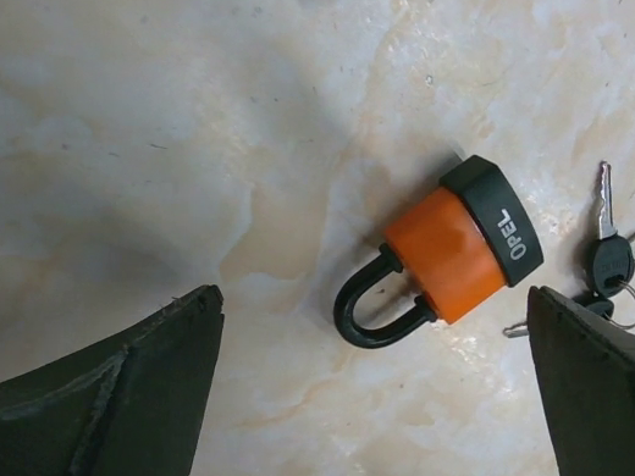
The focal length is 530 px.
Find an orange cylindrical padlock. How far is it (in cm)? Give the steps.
Position in the image: (462, 239)
Opposite edges: (339, 330), (519, 201)
Apparent size = √((519 − 339)² + (330 − 201)²) = 221 px
Real size ≈ 7.2 cm
Distance from the camera = focal length × real size ÷ apparent size = 530 × 7.2 ÷ 221 = 17.3 cm
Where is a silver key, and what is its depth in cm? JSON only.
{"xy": [605, 217], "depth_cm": 21.7}
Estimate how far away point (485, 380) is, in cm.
22.6
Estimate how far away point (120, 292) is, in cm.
15.1
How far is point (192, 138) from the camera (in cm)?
14.5
